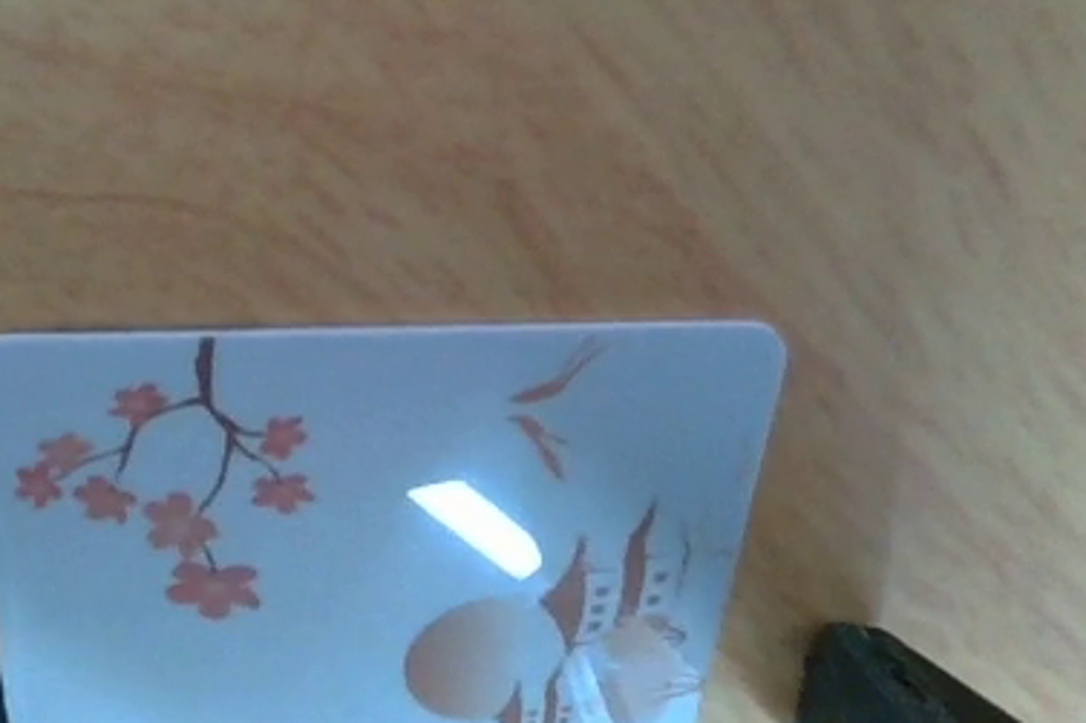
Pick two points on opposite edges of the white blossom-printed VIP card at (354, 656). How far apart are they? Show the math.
Actual size ≈ 5.3 cm
Endpoints: (1, 656), (710, 656)
Size in the image = 710 - 1 = 709 px
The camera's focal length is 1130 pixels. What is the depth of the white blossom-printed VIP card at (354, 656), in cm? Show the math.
Distance = focal length × actual size / size in the image = 1130 × 5.3 / 709 = 8.4 cm
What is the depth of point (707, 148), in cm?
6.7
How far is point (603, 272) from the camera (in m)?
0.070
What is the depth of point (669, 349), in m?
0.073
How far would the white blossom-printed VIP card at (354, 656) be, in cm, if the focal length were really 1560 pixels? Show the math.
Distance = focal length × actual size / size in the image = 1560 × 5.3 / 709 = 11.7 cm
